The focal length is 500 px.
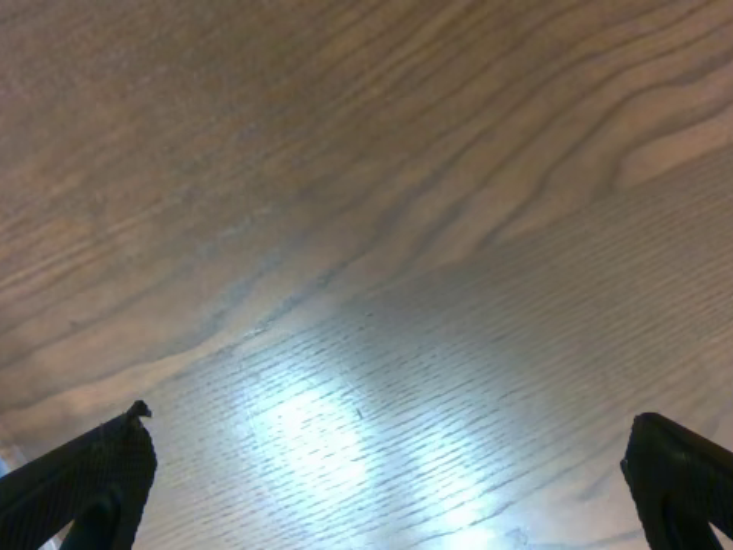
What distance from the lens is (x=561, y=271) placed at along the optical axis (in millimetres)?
266

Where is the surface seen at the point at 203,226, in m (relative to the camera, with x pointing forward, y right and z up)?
(0.259, -0.084, 0.025)

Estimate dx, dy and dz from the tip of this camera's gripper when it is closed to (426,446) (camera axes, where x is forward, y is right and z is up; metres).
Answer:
(0.200, 0.033, -0.068)

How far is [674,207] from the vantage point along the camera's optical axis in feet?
0.844

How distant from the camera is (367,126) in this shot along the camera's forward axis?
0.246 metres

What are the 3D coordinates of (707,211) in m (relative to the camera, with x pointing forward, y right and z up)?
(0.258, 0.184, 0.034)

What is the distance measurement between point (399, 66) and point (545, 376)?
0.188 m

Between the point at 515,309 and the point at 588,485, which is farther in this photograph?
the point at 588,485

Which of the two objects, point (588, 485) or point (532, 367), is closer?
point (532, 367)

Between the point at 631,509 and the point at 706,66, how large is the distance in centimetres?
26.4

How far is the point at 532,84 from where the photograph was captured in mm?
241

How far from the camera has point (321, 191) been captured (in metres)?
0.254

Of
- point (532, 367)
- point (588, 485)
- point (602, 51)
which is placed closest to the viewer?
point (602, 51)

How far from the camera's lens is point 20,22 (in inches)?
9.18

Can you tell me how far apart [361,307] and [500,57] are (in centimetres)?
14.5

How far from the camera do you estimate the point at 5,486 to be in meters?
0.068

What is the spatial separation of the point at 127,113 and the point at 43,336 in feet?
0.428

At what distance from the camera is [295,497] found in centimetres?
30.3

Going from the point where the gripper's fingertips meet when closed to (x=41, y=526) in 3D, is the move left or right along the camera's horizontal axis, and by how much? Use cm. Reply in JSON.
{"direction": "left", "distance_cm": 4.8}

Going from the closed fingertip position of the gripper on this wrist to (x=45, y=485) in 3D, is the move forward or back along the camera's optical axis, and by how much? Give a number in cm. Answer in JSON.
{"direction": "back", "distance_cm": 2.5}

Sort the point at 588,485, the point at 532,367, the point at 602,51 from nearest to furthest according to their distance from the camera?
1. the point at 602,51
2. the point at 532,367
3. the point at 588,485

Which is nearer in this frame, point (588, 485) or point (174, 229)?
point (174, 229)

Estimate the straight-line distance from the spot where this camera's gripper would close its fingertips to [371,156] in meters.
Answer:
0.181

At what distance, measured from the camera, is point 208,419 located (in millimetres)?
288

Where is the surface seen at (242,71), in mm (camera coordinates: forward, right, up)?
(239, -59, 98)
